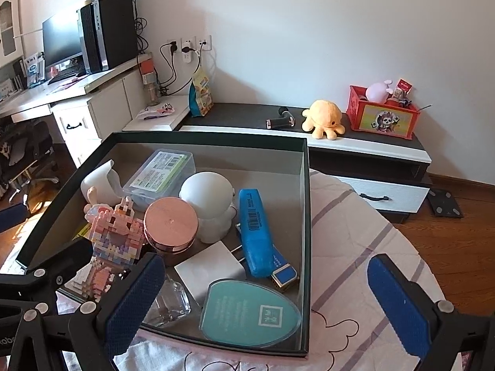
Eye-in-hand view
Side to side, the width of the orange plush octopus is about 160 millimetres.
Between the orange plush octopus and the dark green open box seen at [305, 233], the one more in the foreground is the dark green open box.
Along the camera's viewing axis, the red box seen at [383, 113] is 972 millimetres out.
